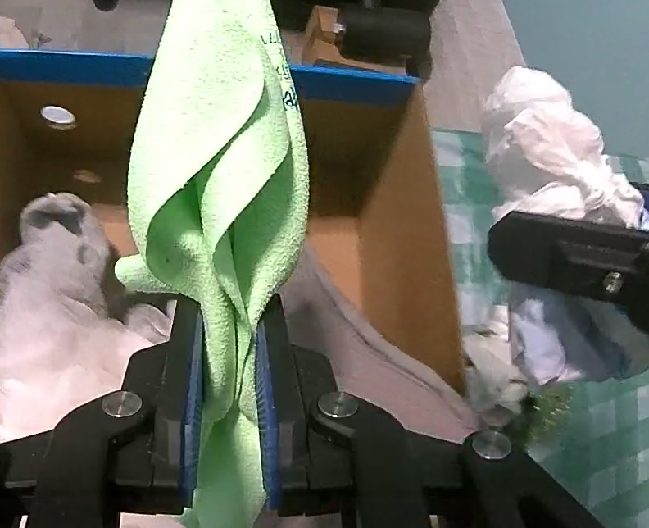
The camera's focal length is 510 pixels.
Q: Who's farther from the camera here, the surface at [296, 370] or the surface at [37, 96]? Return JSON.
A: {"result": "surface at [37, 96]"}
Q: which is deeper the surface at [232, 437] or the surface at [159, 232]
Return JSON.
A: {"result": "surface at [232, 437]"}
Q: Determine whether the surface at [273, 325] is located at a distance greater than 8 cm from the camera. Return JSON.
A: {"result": true}
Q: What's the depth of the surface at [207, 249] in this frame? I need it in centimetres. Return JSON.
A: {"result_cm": 9.8}
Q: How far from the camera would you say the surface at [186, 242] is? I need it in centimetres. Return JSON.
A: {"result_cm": 9.8}
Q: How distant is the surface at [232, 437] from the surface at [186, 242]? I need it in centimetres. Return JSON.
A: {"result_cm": 5.2}
